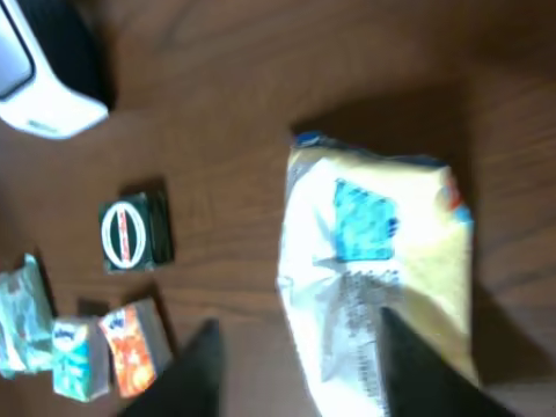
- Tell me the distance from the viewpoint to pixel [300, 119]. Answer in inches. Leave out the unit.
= 10.7
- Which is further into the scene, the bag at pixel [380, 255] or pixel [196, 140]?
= pixel [196, 140]
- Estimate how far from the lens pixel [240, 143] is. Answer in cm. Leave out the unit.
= 29.7
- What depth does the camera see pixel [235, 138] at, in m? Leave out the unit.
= 0.299
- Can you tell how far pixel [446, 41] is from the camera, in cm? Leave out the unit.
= 22.3
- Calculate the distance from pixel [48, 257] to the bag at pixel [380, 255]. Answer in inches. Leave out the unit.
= 15.4
